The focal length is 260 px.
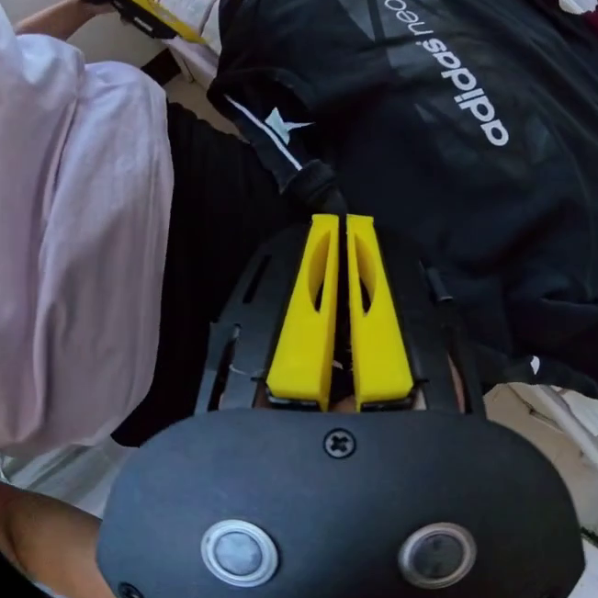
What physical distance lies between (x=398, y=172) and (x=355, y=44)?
0.472 ft

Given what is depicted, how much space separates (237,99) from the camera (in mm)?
235

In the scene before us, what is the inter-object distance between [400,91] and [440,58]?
0.064m

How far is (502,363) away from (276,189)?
0.855 feet

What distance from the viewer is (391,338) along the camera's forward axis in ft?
0.235

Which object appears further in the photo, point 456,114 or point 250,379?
point 456,114

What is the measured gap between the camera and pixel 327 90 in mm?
191

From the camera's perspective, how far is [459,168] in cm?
17.0

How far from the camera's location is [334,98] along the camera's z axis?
0.192 meters

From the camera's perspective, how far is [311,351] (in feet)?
0.239

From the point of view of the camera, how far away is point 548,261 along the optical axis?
16.5 centimetres

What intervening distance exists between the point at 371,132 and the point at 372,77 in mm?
58

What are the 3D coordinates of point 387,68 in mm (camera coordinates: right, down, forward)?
(74, -212, 165)

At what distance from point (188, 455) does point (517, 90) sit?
35.6cm

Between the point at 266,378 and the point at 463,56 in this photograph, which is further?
the point at 463,56

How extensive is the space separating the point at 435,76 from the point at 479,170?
0.102 meters

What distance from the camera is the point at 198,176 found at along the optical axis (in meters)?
0.186

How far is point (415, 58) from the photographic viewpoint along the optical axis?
0.155m

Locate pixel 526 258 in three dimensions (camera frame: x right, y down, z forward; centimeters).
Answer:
(20.9, -2.9, 17.5)

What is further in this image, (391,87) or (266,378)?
(391,87)

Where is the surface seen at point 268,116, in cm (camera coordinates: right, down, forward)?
(-3.8, -18.0, 21.8)
